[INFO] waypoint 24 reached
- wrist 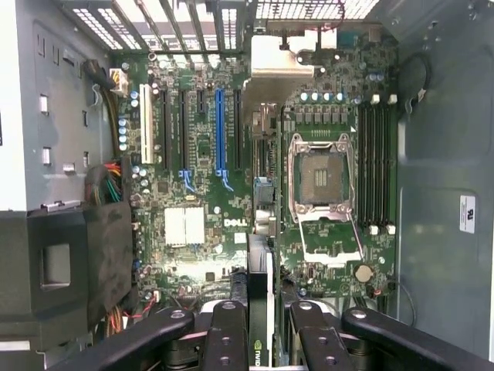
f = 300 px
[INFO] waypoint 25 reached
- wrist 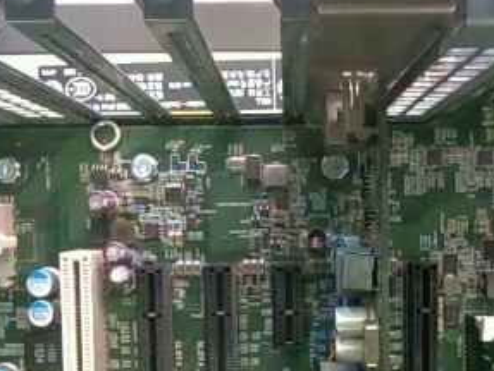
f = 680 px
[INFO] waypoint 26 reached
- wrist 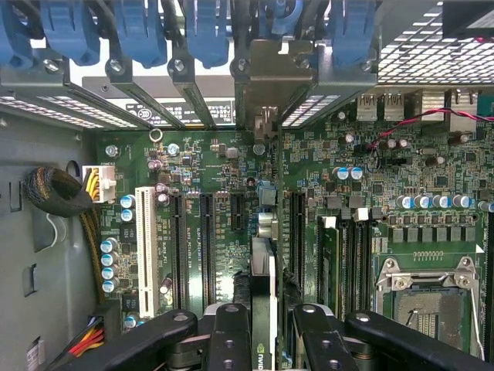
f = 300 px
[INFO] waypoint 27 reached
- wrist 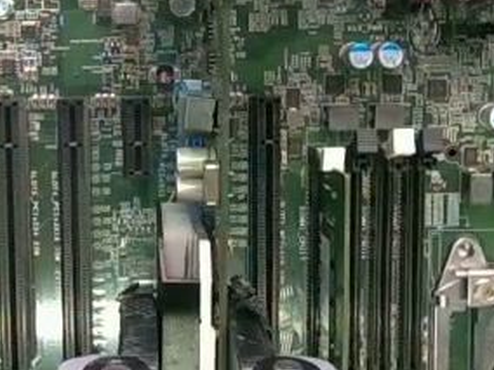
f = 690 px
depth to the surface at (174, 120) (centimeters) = 22
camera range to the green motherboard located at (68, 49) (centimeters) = 21
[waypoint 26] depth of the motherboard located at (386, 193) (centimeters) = 21
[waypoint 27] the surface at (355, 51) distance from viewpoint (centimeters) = 22
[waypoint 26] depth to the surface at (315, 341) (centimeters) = 8
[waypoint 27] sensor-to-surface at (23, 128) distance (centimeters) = 21
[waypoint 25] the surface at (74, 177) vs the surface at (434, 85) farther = surface at (74, 177)
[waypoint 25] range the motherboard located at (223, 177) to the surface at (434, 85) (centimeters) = 8
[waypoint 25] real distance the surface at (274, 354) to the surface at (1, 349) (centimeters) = 8
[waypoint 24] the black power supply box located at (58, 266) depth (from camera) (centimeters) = 22
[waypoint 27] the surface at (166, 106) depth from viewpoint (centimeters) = 22
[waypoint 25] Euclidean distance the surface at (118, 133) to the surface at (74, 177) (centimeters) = 2
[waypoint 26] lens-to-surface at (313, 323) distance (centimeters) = 10
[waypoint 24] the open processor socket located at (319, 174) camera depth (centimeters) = 35
